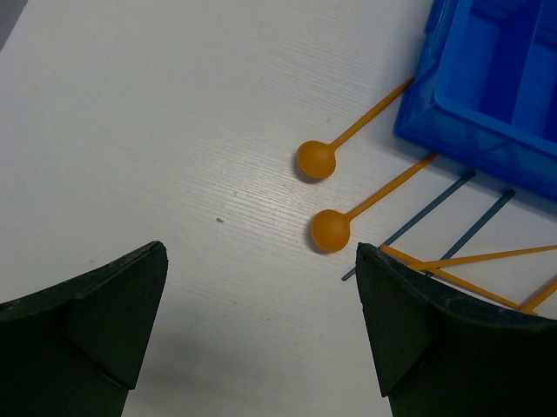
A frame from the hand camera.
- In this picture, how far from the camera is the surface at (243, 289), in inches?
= 12.7
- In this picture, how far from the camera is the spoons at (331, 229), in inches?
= 12.7
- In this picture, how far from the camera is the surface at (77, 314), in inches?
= 3.3
